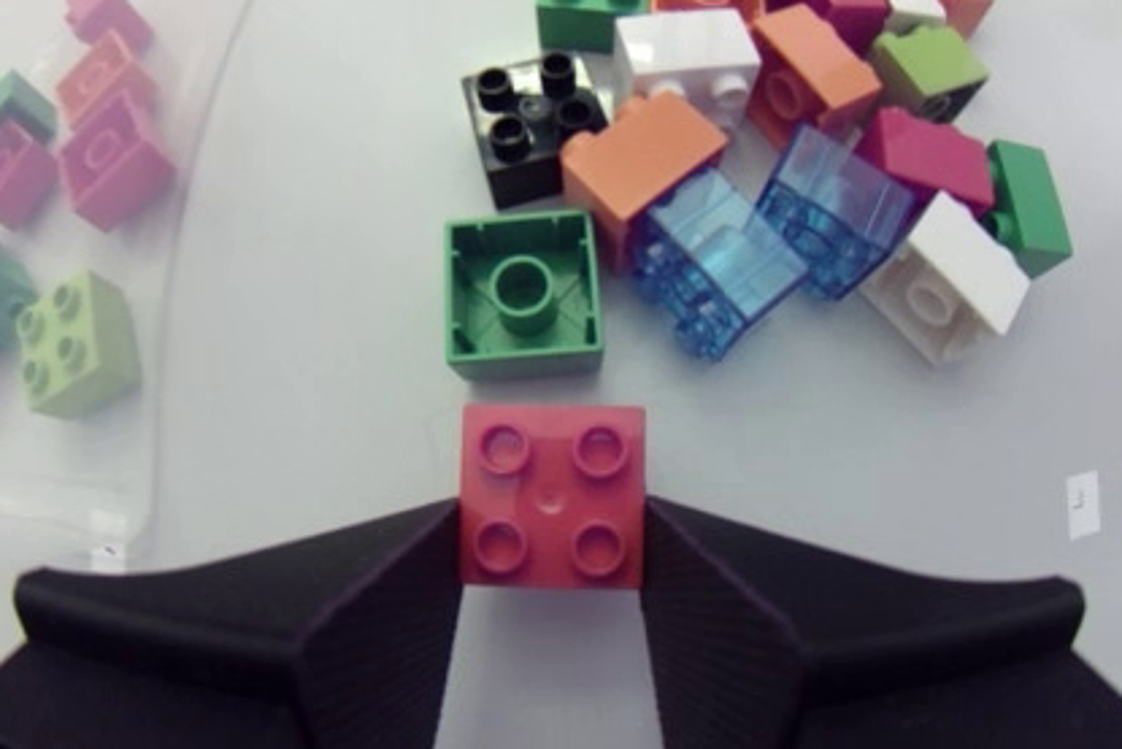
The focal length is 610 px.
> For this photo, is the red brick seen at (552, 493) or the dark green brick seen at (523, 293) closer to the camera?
The red brick is nearer the lens.
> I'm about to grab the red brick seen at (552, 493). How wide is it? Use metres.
That'd be about 0.032 m.
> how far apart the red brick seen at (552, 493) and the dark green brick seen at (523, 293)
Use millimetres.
approx 47 mm
